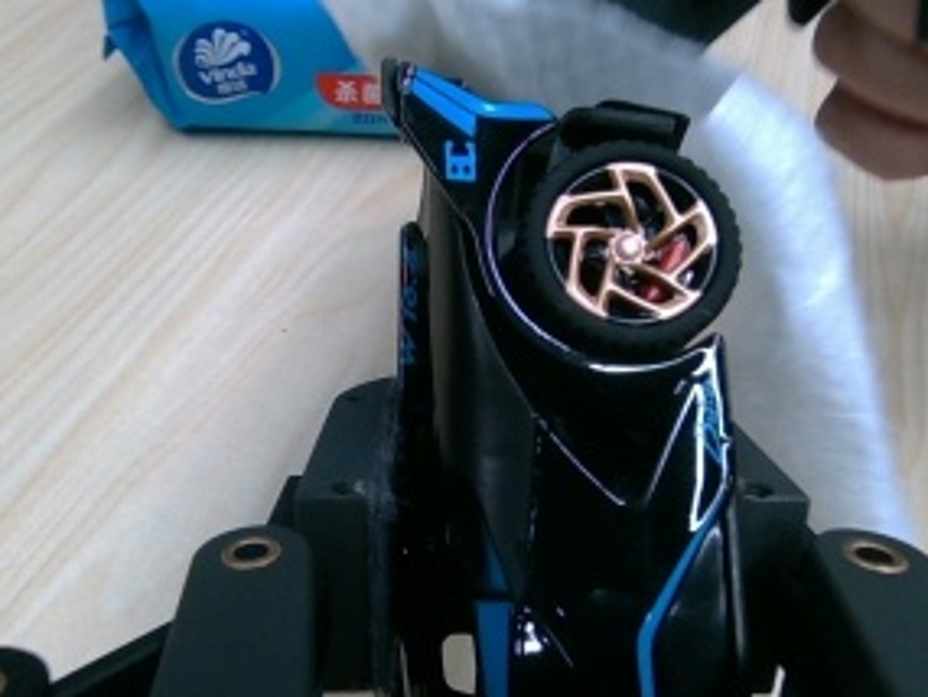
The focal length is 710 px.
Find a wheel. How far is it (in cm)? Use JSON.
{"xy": [626, 258], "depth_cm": 7.4}
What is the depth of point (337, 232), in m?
0.247
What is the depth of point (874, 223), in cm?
27.1
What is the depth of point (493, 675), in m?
0.072
